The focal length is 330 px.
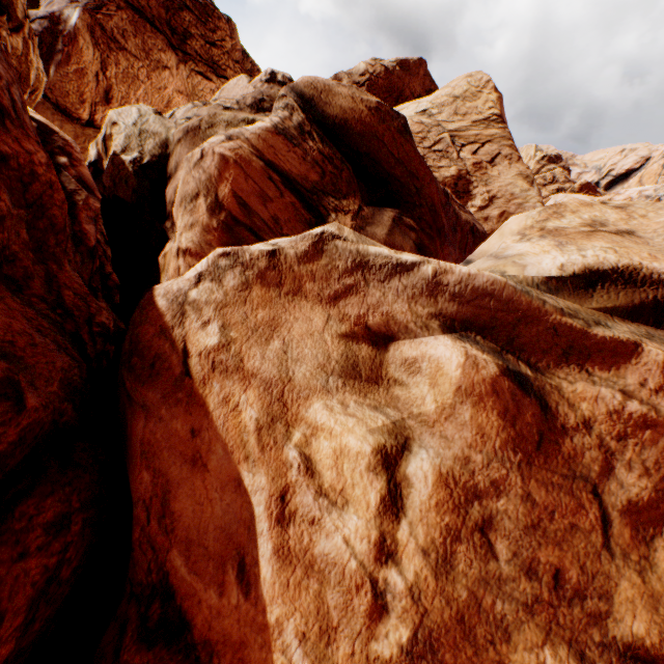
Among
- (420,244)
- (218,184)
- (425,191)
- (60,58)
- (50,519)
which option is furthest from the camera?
(60,58)

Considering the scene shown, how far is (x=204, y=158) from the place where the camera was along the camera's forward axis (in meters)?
7.93

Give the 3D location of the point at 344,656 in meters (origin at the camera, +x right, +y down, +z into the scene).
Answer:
(0.15, 3.77, 3.86)

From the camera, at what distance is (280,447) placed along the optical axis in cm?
455

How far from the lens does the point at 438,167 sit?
113ft

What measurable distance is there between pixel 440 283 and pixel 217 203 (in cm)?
574

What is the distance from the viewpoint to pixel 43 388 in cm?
419

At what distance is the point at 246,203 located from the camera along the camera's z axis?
26.2 feet

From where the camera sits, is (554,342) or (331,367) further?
(331,367)

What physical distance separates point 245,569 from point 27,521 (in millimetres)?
2530

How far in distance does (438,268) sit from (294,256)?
2276 millimetres

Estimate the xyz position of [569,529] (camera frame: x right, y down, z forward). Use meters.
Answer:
(2.72, 2.27, 3.81)

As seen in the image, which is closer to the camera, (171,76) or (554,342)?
(554,342)

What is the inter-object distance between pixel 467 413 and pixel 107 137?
1575 cm

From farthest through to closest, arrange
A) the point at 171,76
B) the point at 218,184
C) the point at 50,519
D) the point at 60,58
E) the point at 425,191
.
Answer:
1. the point at 171,76
2. the point at 60,58
3. the point at 425,191
4. the point at 218,184
5. the point at 50,519

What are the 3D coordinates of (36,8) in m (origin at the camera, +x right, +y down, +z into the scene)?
(-21.93, -24.02, 24.67)

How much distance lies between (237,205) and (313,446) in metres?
5.94

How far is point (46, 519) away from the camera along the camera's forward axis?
3.85 m

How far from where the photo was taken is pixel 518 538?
3.83 meters

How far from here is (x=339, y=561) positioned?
158 inches

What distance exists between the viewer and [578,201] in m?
6.38

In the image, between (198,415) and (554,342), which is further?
(198,415)

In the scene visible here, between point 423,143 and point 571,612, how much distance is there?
129 feet
